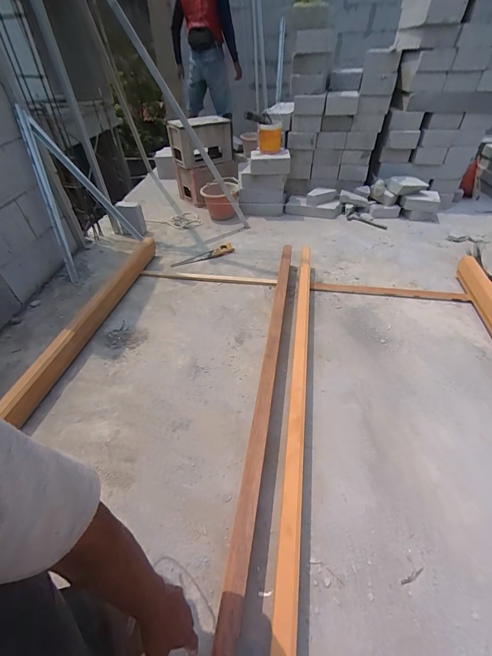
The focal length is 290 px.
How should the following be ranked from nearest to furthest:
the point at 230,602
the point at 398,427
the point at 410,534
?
the point at 230,602 → the point at 410,534 → the point at 398,427

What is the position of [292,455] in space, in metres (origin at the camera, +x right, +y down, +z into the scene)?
(0.132, 0.359, 0.798)

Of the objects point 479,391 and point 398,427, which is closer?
point 398,427

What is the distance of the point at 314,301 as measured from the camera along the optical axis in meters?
1.497

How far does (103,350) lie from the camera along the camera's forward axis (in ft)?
4.210

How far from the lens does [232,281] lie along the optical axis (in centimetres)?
165.1

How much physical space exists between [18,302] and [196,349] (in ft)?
3.324

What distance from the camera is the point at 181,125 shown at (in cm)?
217.3

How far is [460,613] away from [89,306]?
1590 mm

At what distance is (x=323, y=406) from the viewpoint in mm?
1038

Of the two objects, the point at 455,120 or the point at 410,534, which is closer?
the point at 410,534

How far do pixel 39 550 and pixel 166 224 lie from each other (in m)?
2.255

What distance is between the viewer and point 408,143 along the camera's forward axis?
210.6cm

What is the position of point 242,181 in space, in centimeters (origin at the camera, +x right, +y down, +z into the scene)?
(-2.5, -106.5, 216.6)

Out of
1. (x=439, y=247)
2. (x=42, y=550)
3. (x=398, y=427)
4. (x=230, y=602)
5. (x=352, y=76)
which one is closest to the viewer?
(x=42, y=550)

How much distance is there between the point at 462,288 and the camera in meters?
1.555

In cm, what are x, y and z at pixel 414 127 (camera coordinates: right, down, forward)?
(117.5, -138.3, 206.8)

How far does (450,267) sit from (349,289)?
655 millimetres

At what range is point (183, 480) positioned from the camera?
87.1 cm

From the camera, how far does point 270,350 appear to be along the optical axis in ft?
3.563

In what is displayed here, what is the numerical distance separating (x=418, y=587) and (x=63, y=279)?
2.056 metres

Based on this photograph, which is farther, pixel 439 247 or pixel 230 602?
pixel 439 247

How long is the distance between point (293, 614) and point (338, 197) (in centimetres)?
235.0
